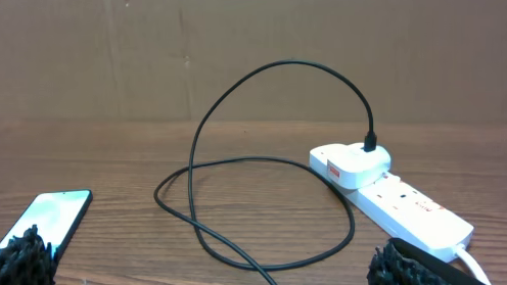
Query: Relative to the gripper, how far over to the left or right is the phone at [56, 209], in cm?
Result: 20.5 cm to the left
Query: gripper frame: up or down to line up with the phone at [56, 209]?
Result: down
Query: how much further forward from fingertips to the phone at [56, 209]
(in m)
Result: roughly 0.258 m
